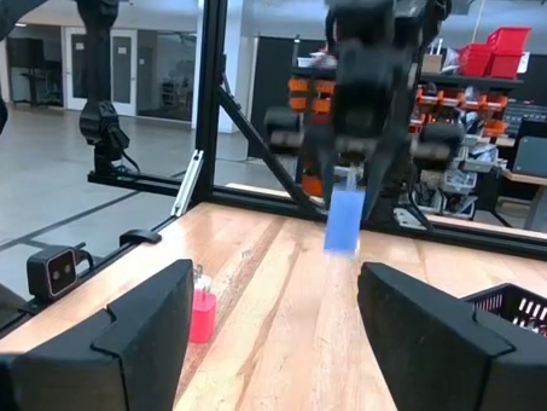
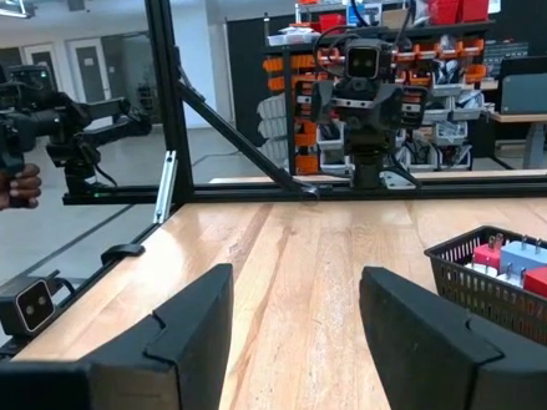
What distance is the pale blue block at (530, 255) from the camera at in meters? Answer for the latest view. 0.40
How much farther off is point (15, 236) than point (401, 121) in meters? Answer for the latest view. 2.45
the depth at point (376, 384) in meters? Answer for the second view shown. 0.33
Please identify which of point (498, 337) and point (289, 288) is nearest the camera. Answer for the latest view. point (498, 337)
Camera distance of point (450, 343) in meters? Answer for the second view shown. 0.07
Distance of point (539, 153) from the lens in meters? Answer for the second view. 2.52
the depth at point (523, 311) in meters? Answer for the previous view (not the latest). 0.44
